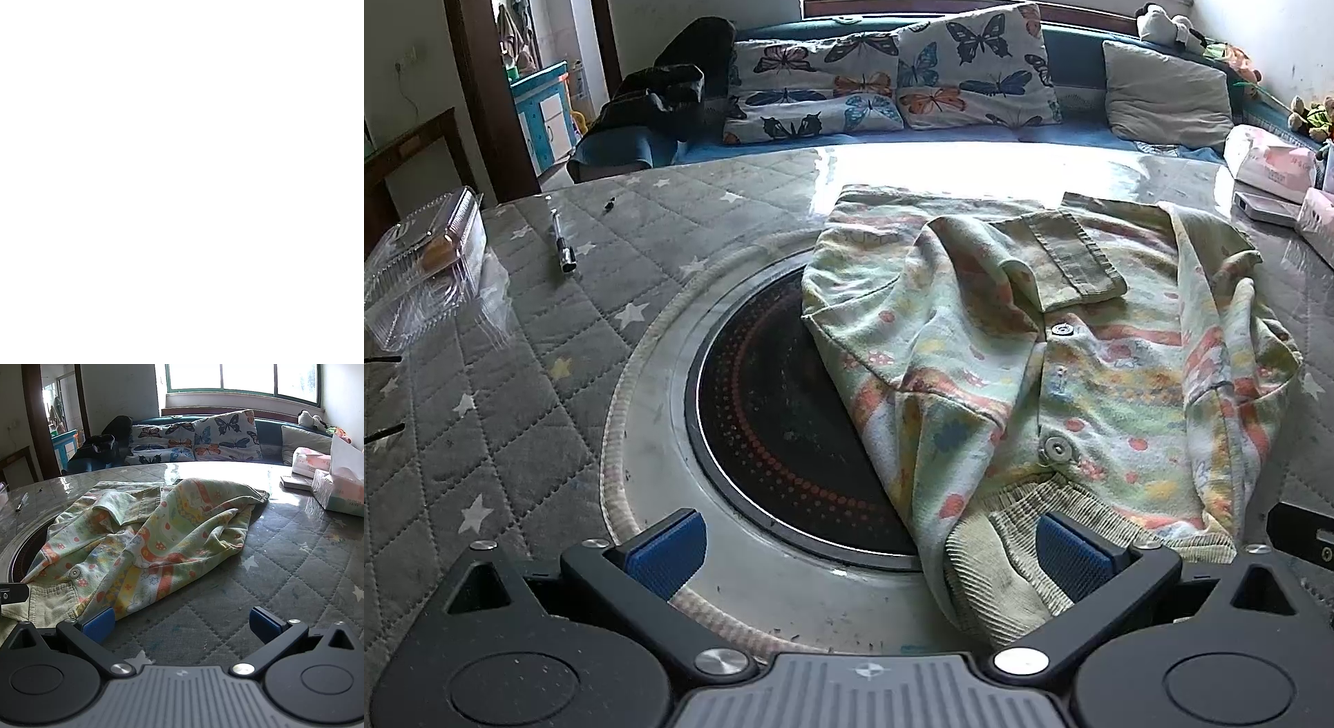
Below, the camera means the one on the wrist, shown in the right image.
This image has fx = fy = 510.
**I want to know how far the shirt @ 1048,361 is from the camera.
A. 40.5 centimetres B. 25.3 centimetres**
B

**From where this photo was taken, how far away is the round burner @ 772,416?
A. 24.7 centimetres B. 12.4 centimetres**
A

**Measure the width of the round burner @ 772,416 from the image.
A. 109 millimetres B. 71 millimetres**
B

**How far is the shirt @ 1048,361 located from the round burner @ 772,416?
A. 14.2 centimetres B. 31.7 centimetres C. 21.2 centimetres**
A

